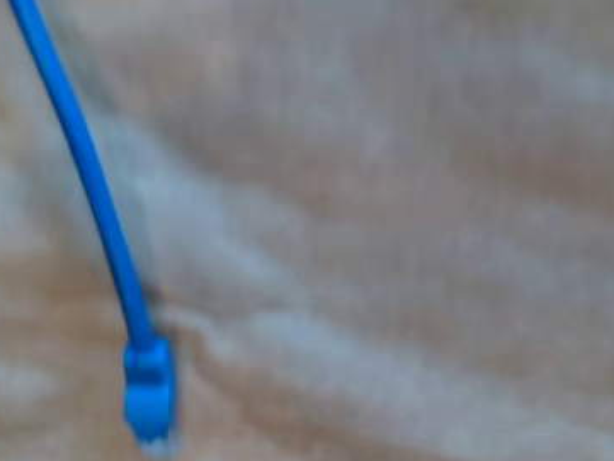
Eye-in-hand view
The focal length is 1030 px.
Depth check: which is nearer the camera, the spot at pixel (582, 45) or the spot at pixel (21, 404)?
spot at pixel (582, 45)
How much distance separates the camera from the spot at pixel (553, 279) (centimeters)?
24.6
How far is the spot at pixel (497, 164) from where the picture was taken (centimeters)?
23.7
